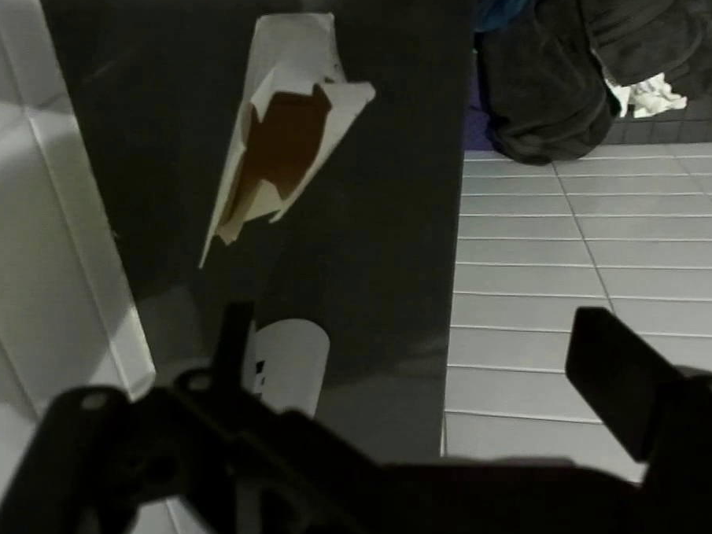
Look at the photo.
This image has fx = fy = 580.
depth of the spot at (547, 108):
1150 millimetres
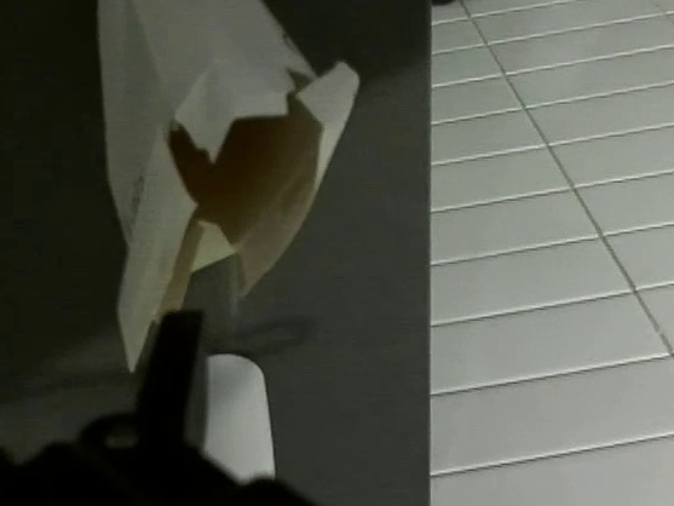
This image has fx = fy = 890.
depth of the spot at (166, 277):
194 millimetres
